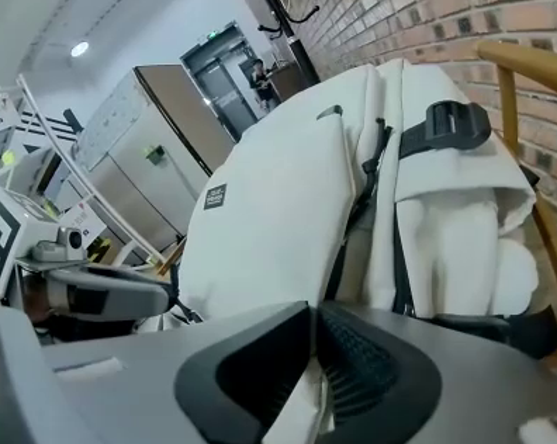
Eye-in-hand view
Question: How much distance separates the camera from the spot at (439, 205) in inches?
Answer: Around 3.7 in

Question: I'm wondering how far the spot at (495, 284) is from the spot at (439, 205). I need it in inches.
Answer: Around 2.1 in

Question: Give an estimate of the distance between the spot at (321, 72) and the spot at (453, 37). I need it in inches.
Answer: Around 71.0 in

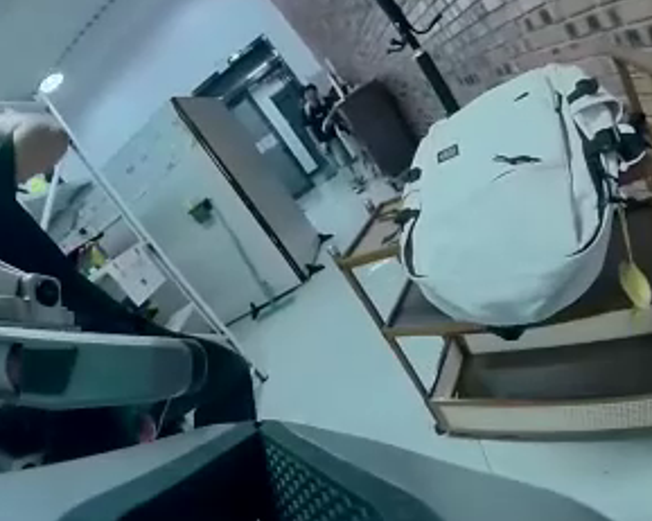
Question: How much distance separates the camera from the spot at (285, 416) in inches?
Answer: Around 59.7 in

Question: I'm wondering how far the spot at (544, 289) is from the spot at (285, 416). I need it in inches.
Answer: Around 54.1 in

Question: Give an estimate of the distance between the spot at (344, 269) and the spot at (168, 458). I need it in inches.
Answer: Around 28.5 in

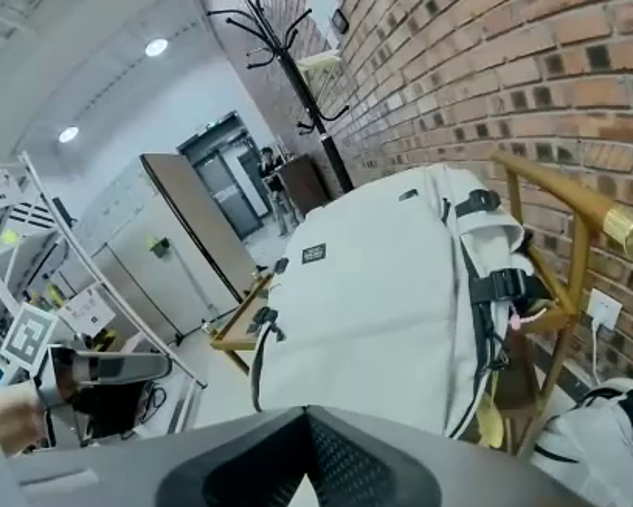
Question: How much distance separates the camera from the spot at (205, 318) in inches?
Answer: Around 94.0 in

Question: I'm wondering how far the spot at (221, 84) is from the spot at (152, 193). I need it in inches.
Answer: Around 151.2 in

Question: Give an estimate of the distance between the spot at (159, 265) and the spot at (205, 318). I need it in inches.
Answer: Around 30.0 in

